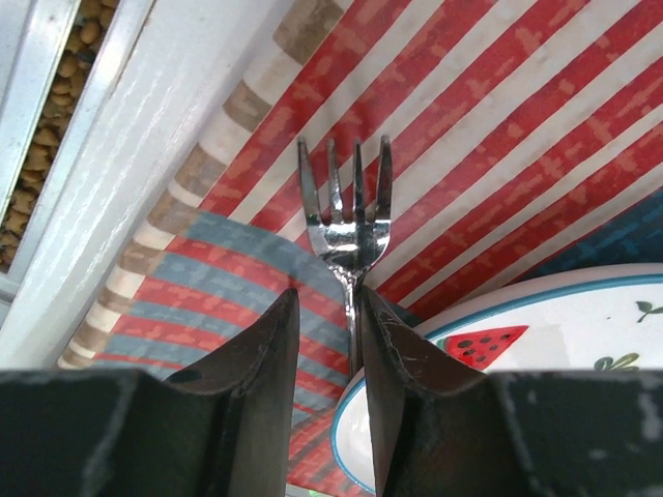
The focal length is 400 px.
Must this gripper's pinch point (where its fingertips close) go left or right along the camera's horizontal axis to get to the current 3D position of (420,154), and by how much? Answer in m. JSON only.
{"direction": "right", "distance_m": 0.027}

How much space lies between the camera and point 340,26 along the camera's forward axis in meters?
0.084

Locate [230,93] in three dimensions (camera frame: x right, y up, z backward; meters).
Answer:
(-0.025, 0.037, -0.096)

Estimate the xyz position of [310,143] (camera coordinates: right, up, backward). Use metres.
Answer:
(-0.006, 0.028, -0.106)

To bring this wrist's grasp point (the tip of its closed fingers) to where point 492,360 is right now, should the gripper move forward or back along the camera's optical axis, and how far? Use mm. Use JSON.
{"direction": "forward", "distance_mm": 20}

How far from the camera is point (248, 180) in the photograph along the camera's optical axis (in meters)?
0.113

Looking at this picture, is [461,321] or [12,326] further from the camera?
[12,326]

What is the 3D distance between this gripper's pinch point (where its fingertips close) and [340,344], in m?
0.032

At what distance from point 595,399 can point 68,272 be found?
165 mm

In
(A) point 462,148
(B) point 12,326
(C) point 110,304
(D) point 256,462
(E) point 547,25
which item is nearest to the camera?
(D) point 256,462

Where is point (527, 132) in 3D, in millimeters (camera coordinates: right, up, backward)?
(54, 33, -111)

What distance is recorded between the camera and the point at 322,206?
12.2 cm

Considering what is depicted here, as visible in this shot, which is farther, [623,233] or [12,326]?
[12,326]

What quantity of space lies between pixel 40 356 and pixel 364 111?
7.08 inches

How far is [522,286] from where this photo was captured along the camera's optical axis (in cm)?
12.9

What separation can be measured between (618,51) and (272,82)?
0.084 metres

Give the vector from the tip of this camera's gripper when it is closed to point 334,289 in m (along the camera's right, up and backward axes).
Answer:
(0.002, 0.004, -0.002)

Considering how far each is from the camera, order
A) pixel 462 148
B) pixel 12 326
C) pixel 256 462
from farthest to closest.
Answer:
pixel 12 326 > pixel 462 148 > pixel 256 462

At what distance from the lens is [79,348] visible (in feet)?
0.505

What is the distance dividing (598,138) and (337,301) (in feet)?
0.326

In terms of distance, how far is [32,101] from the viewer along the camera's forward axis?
0.418 feet

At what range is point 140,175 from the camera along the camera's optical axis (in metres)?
0.121

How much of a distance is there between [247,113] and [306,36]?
23mm

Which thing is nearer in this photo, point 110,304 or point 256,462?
point 256,462

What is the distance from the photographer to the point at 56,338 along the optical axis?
6.73 inches

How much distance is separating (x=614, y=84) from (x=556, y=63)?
0.059 feet

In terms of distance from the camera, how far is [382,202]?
0.120 m
